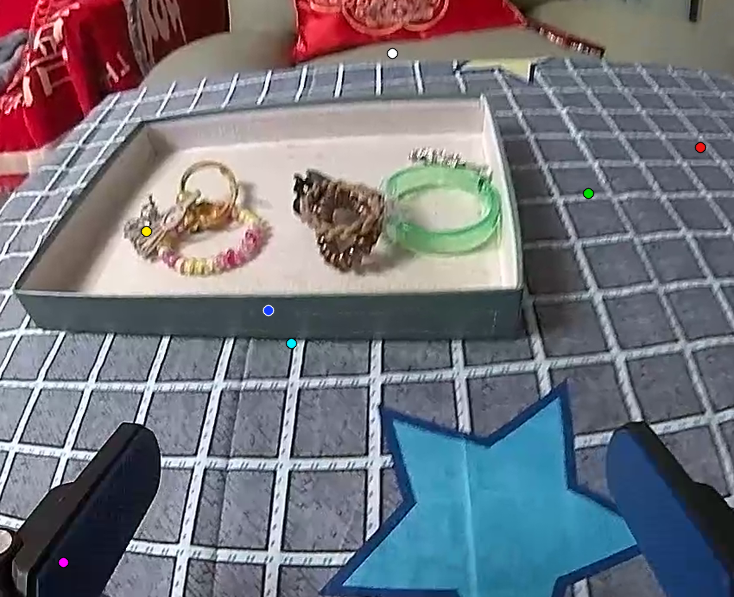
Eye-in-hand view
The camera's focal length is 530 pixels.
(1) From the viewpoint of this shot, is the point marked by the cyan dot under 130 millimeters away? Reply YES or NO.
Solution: NO.
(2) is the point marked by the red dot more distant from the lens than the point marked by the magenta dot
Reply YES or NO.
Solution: YES.
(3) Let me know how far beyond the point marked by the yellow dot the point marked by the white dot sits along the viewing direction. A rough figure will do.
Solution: 464 millimeters.
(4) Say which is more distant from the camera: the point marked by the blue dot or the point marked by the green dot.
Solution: The point marked by the green dot.
